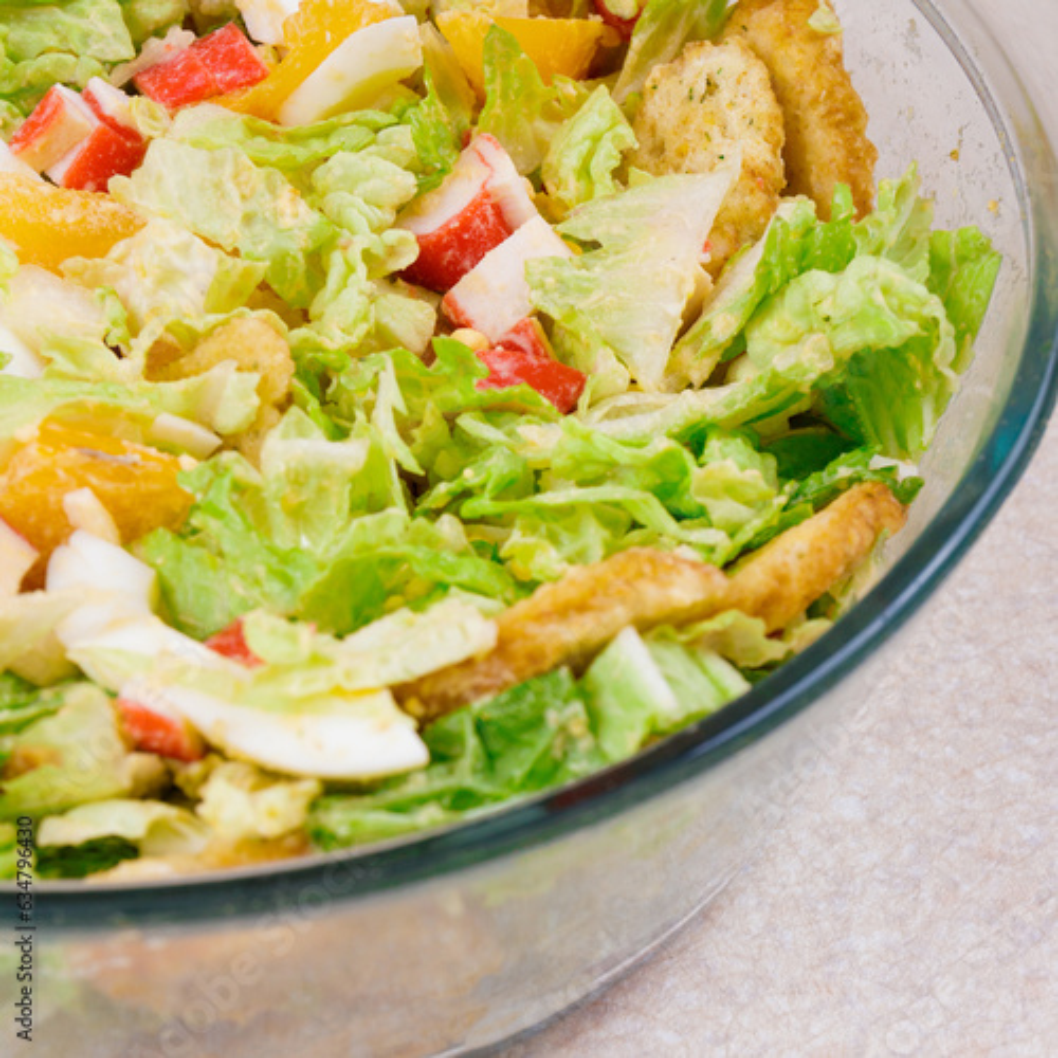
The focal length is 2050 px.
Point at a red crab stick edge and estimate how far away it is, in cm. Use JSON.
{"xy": [466, 214], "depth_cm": 31.7}
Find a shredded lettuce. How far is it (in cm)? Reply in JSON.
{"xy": [631, 269], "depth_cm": 30.9}
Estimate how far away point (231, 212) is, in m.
0.311
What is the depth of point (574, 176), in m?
0.326
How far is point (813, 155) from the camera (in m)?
0.325
